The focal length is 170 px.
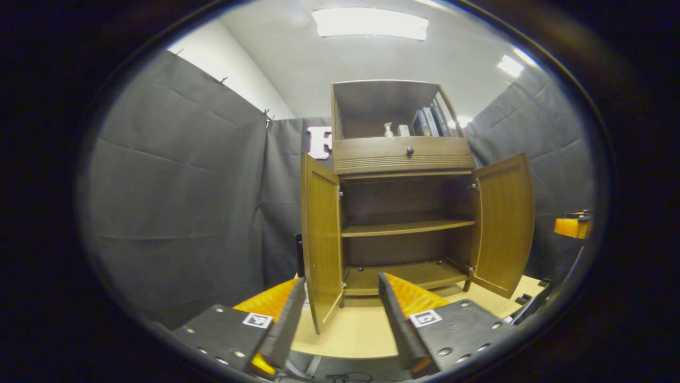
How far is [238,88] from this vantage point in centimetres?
125.6

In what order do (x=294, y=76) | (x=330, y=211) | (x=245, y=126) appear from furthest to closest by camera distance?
(x=294, y=76)
(x=245, y=126)
(x=330, y=211)

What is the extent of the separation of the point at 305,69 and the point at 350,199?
2.360 m

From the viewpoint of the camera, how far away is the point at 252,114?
48.30 inches

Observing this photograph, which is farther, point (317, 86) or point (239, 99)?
point (317, 86)

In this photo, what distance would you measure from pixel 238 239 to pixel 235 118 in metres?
1.011

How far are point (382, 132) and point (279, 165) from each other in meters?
0.860

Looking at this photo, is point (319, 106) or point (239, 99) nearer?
point (239, 99)

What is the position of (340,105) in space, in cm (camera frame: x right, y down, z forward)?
(1.1, -67.5, 99.5)

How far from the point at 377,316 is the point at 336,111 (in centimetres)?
109.6

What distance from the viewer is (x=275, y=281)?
1.122 meters

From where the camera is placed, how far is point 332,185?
22.66 inches

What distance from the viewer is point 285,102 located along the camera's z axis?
2.520 metres

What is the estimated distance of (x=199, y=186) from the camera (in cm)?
70.9

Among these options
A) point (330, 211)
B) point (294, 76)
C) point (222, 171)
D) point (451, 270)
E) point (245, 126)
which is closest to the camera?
point (330, 211)

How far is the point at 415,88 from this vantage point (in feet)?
2.461

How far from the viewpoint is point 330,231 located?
0.521 metres

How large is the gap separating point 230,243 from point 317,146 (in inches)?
42.81

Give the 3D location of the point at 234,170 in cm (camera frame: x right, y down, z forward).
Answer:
(-71.6, -18.7, 99.6)

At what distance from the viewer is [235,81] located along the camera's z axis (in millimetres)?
1186

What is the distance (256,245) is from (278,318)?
45.74 inches

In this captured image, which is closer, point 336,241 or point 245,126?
point 336,241

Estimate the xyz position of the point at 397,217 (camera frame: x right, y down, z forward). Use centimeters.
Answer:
(34.1, 15.3, 94.2)
